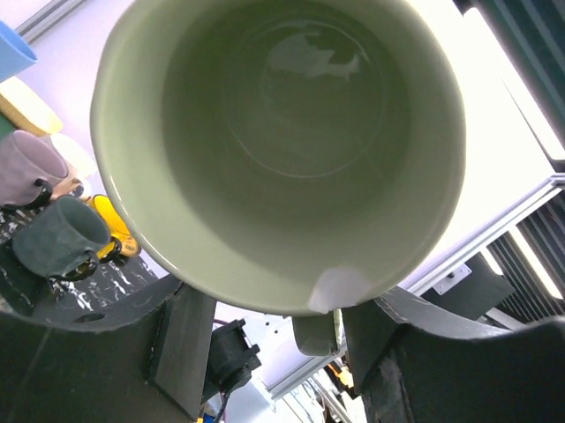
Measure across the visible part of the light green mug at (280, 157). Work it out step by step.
Physical size ~ 8.8 cm
Edges: (96, 157), (463, 157)
Size in the image = 463 - 96 = 367 px
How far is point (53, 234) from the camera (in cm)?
43.9
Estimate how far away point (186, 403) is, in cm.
9.8
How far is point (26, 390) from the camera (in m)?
0.041
